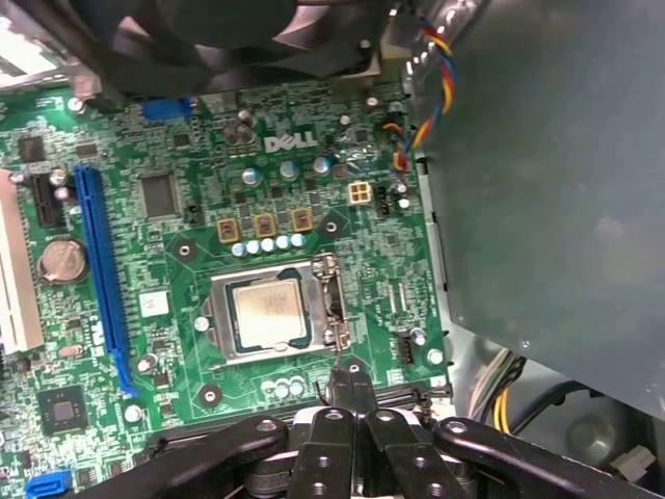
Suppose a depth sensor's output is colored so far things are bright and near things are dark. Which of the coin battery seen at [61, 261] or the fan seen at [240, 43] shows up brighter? the coin battery
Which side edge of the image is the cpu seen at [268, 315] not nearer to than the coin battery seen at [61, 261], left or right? left
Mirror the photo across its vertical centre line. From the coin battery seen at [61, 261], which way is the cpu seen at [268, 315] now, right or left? left
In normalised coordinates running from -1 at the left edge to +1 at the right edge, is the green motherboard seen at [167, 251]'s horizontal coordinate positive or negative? negative
